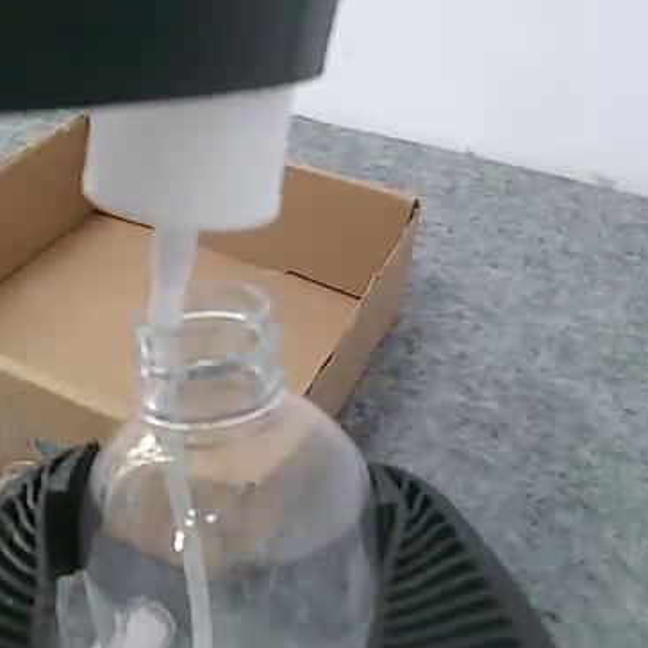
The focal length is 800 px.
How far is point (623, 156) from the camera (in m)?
0.464
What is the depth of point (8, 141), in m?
0.468
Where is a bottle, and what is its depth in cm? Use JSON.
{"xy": [275, 477], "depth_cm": 10.2}
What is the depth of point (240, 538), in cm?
10.1
